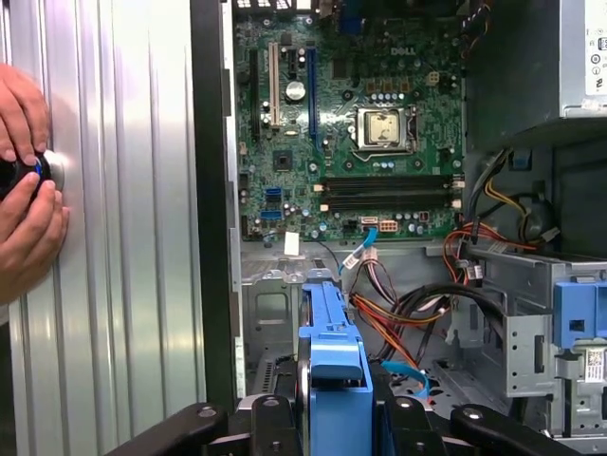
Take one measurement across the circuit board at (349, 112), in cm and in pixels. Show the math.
Physical size ≈ 21.9 cm
Endpoints: (349, 34), (349, 238)
Size in the image = 238 - 34 = 204 px
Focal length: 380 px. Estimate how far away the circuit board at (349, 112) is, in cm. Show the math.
Distance = focal length · physical size / size in the image = 380 · 21.9 / 204 = 40.8 cm
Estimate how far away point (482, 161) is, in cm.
41.9
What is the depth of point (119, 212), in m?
0.422
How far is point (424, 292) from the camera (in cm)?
37.0
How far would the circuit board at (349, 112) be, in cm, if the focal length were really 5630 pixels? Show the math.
Distance = focal length · physical size / size in the image = 5630 · 21.9 / 204 = 604.4 cm
